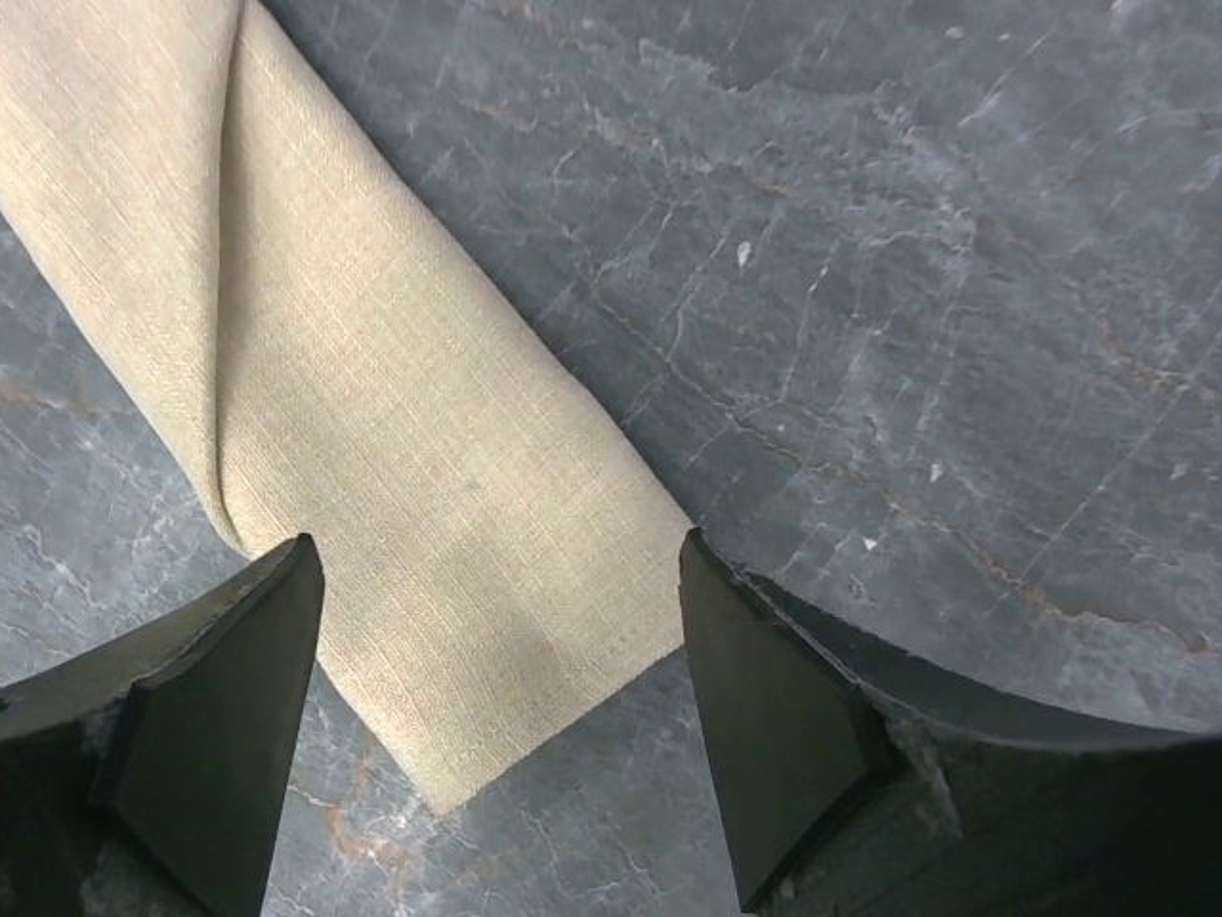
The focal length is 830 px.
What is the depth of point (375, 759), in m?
0.221
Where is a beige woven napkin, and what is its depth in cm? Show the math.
Position in the image: (367, 411)
Opposite edges: (146, 413), (422, 208)
Span in the image = √((422 − 146)² + (413 − 208)²) = 344 px
Real span ≈ 8.3 cm
Distance = focal length × real span ÷ span in the image = 830 × 8.3 ÷ 344 = 20.0 cm
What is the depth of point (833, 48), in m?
0.206
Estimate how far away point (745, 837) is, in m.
0.110
